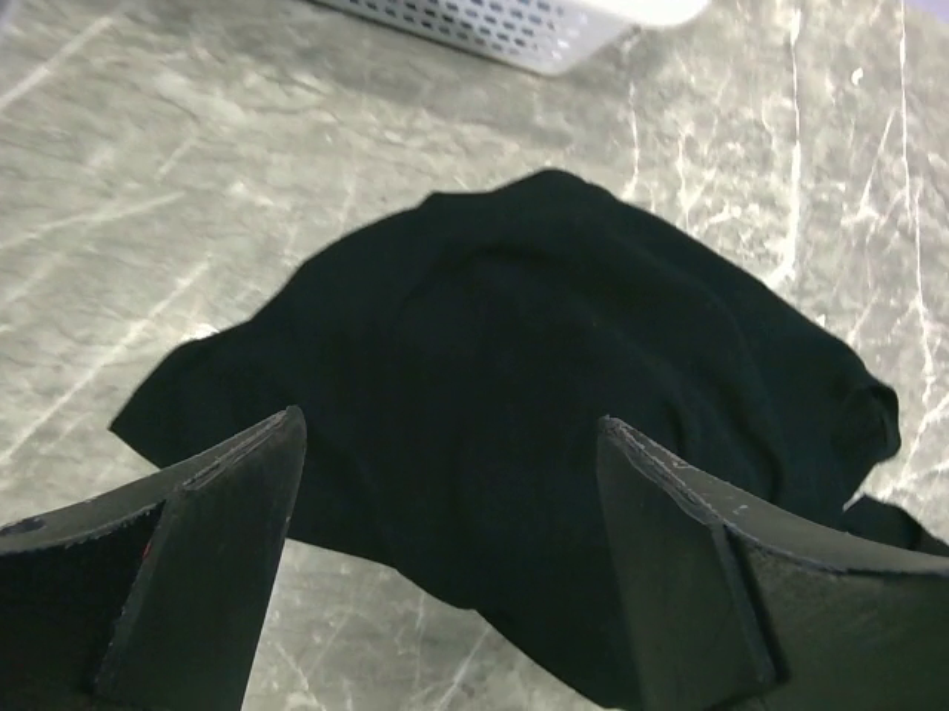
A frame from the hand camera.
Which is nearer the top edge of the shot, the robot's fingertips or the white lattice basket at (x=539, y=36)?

the white lattice basket at (x=539, y=36)

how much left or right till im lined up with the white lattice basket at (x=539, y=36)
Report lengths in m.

0.039 metres right

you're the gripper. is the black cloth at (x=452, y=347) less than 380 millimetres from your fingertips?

yes

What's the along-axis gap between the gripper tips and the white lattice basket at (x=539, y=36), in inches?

approximately 10.0 inches

